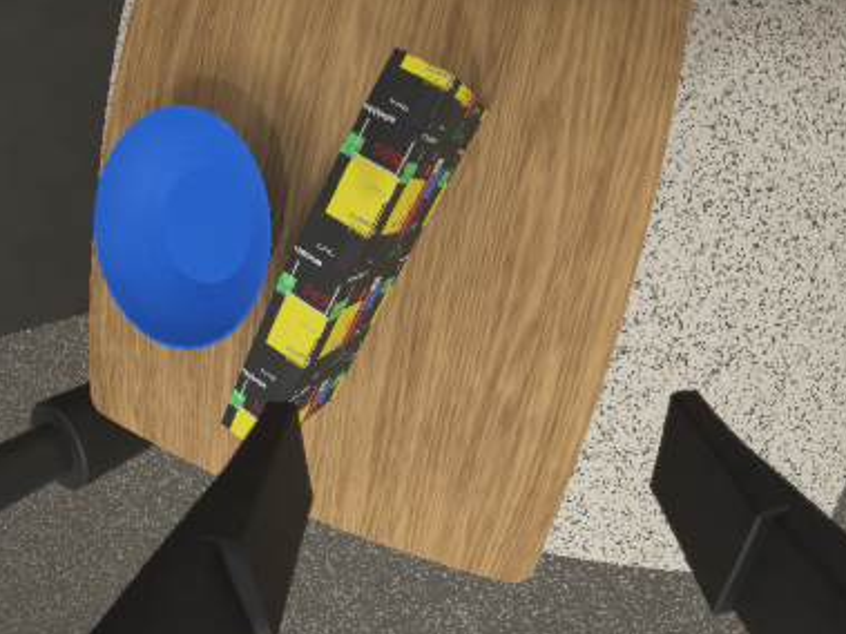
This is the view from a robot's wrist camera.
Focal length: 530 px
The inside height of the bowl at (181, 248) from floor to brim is 3.4 cm.
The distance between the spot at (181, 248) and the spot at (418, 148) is 20.7 cm.
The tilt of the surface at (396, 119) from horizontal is 0°.
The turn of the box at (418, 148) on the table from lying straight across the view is 61°.
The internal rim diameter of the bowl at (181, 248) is 14.2 cm.
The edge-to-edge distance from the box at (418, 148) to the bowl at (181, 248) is 2.7 cm.
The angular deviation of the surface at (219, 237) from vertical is 90°.
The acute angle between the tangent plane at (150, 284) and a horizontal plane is 43°.
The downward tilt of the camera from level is 70°.
